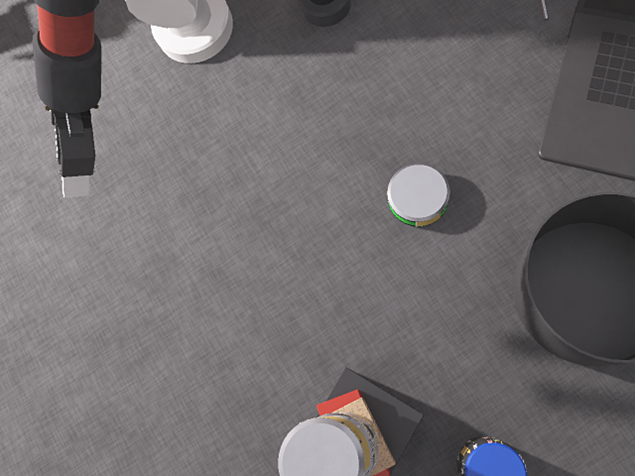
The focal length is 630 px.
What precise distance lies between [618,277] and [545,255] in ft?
0.314

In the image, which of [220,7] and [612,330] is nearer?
[612,330]

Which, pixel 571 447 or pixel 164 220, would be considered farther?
pixel 164 220

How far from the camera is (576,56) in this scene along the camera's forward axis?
0.905m

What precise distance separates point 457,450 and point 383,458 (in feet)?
0.544

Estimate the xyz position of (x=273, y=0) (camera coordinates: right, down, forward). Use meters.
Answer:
(-0.072, -0.386, 1.020)

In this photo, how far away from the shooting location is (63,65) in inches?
19.40

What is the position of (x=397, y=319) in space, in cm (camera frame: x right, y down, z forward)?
(10.9, 11.2, 85.9)

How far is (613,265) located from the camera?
83.1 cm

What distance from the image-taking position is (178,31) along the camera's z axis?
0.969 metres

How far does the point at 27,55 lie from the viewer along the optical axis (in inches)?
41.91

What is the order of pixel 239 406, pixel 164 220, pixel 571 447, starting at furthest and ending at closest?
1. pixel 164 220
2. pixel 239 406
3. pixel 571 447

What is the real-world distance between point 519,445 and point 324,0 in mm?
688

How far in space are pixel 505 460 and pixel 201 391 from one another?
41.1 centimetres

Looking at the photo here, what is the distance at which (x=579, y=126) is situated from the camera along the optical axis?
878 millimetres

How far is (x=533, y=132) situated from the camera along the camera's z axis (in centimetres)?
89.8

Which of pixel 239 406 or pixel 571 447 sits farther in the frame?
pixel 239 406

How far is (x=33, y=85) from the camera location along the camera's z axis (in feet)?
3.434

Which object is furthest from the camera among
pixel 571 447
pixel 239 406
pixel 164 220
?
pixel 164 220

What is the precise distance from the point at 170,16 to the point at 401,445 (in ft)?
2.178

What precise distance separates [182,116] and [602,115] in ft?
2.041

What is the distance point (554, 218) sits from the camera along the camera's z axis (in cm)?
78.4

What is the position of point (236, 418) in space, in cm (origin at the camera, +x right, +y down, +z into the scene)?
(-11.0, 24.7, 85.7)
